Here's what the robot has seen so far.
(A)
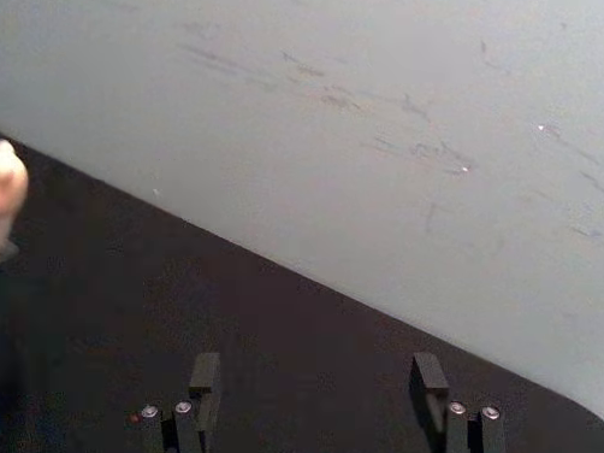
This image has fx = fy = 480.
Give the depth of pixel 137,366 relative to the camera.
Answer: 30.7cm
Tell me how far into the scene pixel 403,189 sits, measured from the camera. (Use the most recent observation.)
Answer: 40.9cm
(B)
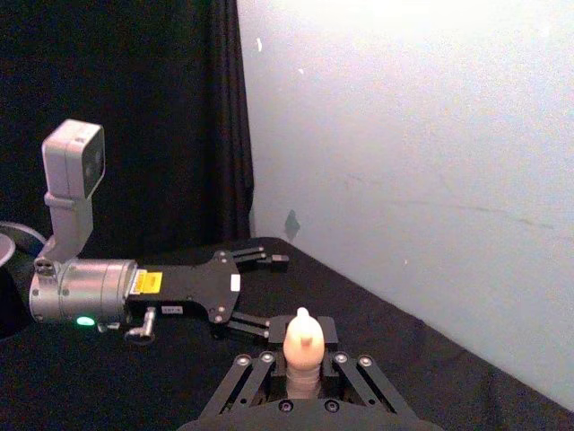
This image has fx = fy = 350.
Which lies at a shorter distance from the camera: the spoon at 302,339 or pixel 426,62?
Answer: The spoon at 302,339
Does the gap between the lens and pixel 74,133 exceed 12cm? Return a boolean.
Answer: True
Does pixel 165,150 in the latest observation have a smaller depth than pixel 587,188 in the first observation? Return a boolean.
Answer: False
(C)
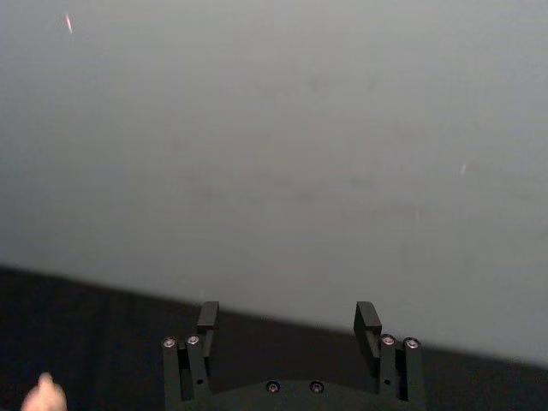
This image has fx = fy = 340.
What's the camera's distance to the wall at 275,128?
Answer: 36.4cm
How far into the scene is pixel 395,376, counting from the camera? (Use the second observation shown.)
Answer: 39.1cm
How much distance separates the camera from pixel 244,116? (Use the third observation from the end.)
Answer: 42.4cm
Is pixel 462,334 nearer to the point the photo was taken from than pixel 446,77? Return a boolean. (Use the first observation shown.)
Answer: False
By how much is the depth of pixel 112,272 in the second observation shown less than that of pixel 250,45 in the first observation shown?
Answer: 9.4cm
